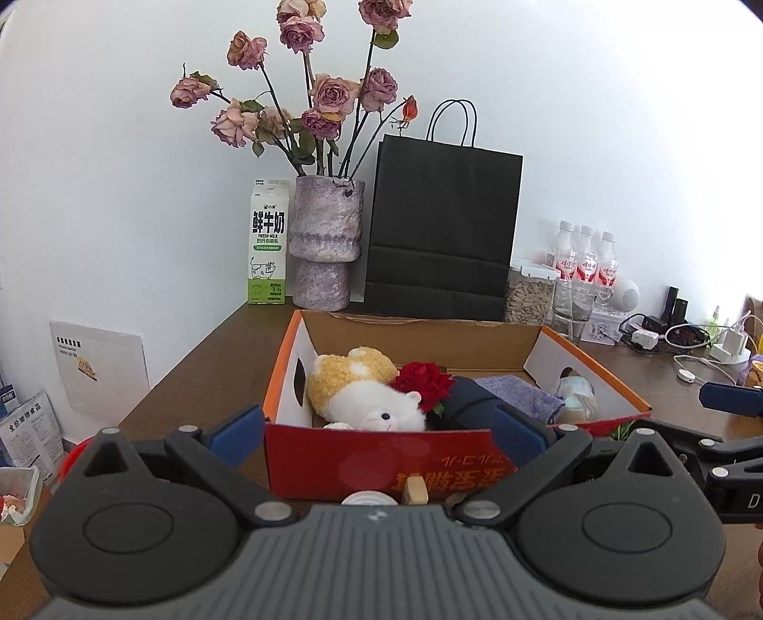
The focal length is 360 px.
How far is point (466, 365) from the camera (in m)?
0.464
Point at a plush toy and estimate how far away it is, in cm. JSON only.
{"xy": [348, 390], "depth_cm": 29.9}
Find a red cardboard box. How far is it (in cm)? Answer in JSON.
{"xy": [314, 461], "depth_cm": 21.5}
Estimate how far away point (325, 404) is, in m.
0.303
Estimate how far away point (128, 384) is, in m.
0.829
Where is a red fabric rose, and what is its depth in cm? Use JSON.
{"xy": [419, 377], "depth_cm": 32.7}
